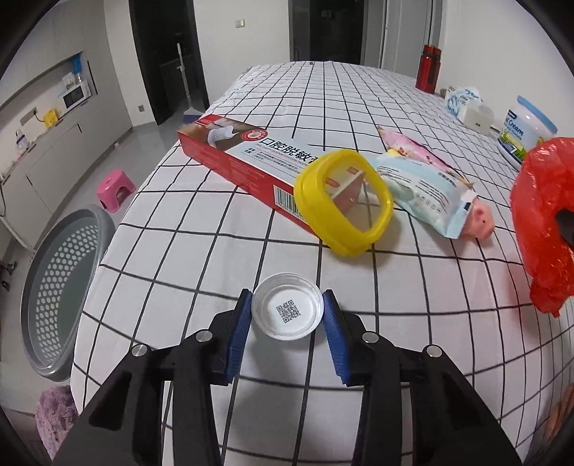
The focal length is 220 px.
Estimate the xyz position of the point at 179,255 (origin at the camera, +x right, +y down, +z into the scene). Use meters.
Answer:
(-0.082, 0.012, 0.153)

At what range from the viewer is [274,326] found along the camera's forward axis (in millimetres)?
121

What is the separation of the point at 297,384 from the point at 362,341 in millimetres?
54

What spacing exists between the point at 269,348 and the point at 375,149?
23.9 cm

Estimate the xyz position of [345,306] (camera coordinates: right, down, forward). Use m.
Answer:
(0.035, 0.041, 0.128)

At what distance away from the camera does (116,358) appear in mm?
102

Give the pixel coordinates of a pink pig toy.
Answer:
(479, 220)

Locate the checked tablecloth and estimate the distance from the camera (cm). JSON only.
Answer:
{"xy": [359, 93], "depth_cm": 38.9}

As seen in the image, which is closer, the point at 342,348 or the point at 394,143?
the point at 342,348

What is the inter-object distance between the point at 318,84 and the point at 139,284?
53.5cm

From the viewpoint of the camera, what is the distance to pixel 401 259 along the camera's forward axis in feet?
0.477

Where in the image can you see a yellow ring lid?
[344,203]

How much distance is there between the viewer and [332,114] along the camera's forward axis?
30.0 cm

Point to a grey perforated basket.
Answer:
(61, 287)

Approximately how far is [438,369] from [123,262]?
21.5 cm

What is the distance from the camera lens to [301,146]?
171 mm

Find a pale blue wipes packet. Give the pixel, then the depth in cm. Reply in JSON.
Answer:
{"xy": [423, 188], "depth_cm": 14.8}

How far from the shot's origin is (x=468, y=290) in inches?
4.94

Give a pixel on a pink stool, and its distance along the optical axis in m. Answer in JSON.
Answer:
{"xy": [115, 188], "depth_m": 1.217}

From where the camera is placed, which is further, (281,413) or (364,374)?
(281,413)

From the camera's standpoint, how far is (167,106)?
2.193m

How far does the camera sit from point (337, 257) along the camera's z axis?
14.9 centimetres
